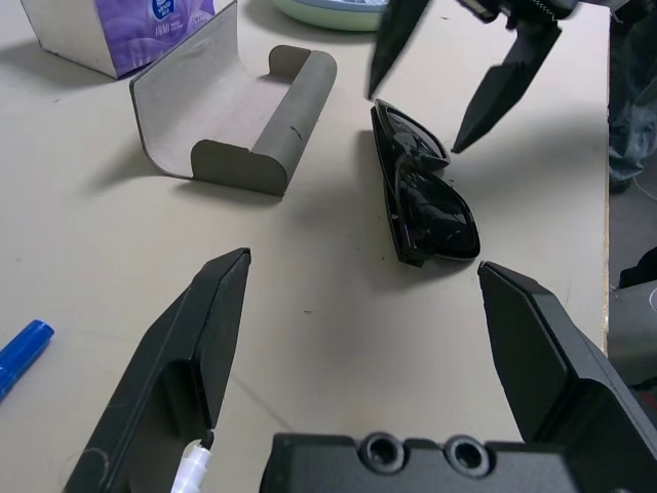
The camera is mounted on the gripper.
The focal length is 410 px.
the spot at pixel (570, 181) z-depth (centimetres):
29
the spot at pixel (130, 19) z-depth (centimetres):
31
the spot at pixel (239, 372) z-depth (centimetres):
18
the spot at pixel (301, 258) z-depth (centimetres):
22
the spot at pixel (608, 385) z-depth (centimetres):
7
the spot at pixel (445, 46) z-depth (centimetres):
44
